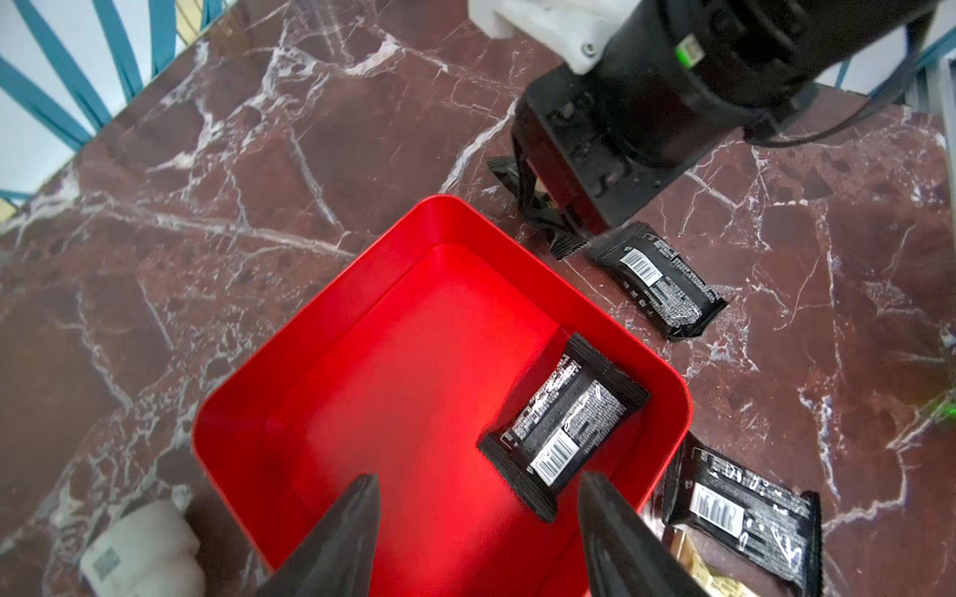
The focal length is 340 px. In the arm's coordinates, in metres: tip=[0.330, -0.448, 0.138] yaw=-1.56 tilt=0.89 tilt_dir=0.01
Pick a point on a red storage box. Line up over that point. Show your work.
Red storage box: pixel (233, 414)
Going straight down, the gripper lands at: (479, 470)
Gap right in the image ≈ -0.135 m
Gap up in the image ≈ 0.027 m
Image right, in the arm's axes = (cos(yaw), sin(yaw)) = (cos(-1.56), sin(-1.56)) = (0.011, -1.000)
Image up, in the arm's axes = (-sin(yaw), cos(yaw)) = (1.000, 0.011)
Move = gap right × image right + gap up × image up = -0.135 × (0.011, -1.000) + 0.027 × (1.000, 0.011) = (0.026, 0.135) m
New position = tip + move = (0.330, -0.448) + (0.026, 0.135) = (0.356, -0.313) m
Distance to move = √(0.026² + 0.135²) = 0.137 m
Lined up before the move (within 0.02 m)? 0.137 ≥ 0.02, so no
